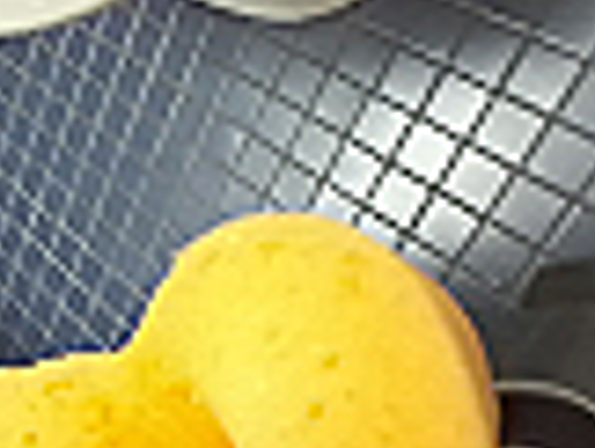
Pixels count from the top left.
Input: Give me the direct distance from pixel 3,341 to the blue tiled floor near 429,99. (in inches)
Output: I get 30.2 in.
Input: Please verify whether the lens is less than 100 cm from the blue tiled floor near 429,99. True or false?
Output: true
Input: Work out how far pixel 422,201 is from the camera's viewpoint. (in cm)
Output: I'd say 64.9 cm.
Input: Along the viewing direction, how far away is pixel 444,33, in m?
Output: The camera is 0.620 m from pixel 444,33.
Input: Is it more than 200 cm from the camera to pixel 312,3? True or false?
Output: false
